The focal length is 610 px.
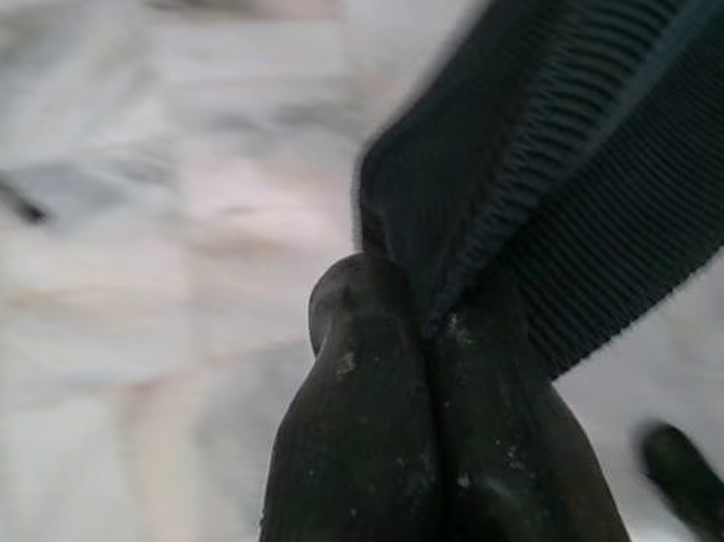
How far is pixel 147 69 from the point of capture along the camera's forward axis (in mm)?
877

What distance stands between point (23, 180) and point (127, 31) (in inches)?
10.53

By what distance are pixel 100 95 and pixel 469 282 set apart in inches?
36.24

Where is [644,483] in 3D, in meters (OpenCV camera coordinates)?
(0.319, 0.240, 0.682)

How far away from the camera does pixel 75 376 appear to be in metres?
0.786

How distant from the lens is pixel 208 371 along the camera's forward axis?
0.776 m

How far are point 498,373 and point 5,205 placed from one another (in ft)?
3.053

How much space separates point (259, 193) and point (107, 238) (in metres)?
0.215

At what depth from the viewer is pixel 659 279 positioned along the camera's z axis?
0.089m

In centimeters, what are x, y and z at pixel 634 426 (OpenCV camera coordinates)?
(31.9, 18.3, 70.8)

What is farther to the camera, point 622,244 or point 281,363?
point 281,363

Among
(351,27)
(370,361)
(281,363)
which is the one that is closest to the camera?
(370,361)

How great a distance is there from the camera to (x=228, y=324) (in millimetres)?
791

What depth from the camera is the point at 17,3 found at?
91.3 centimetres

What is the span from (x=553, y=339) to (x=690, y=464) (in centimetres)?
68.7

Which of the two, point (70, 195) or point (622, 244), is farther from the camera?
point (70, 195)

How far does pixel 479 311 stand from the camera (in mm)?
72

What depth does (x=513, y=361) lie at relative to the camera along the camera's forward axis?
65 mm

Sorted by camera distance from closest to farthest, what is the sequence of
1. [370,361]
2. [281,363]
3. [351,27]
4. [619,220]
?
[370,361], [619,220], [281,363], [351,27]

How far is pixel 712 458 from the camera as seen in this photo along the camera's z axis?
692 millimetres

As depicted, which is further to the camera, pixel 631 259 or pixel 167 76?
pixel 167 76

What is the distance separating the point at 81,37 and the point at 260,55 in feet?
0.901

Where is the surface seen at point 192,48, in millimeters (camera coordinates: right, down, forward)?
(-251, -330, 884)
